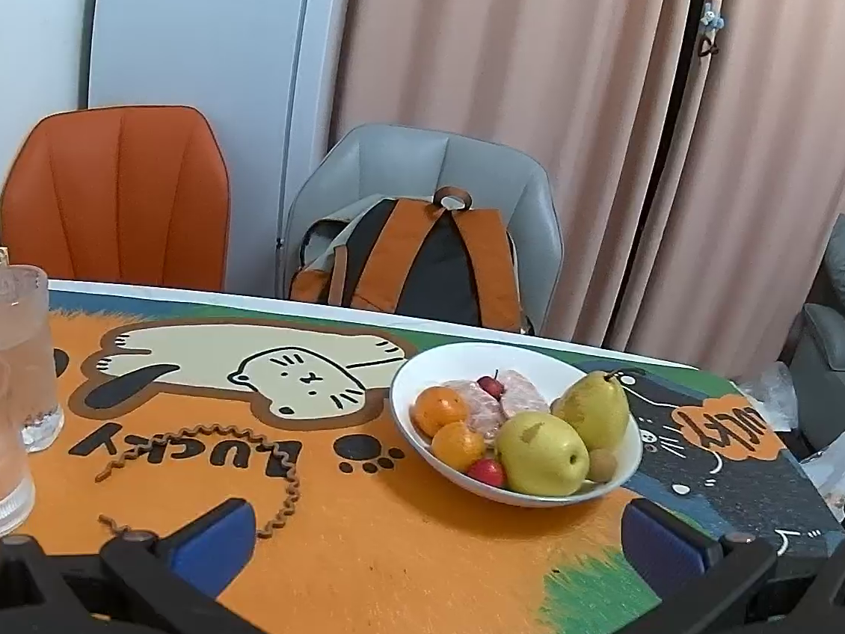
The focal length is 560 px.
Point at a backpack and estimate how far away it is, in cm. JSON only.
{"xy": [390, 255], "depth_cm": 84.2}
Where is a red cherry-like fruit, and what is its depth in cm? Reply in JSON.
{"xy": [485, 471], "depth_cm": 37.6}
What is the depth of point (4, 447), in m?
0.261
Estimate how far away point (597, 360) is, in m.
0.630
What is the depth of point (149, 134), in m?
0.932
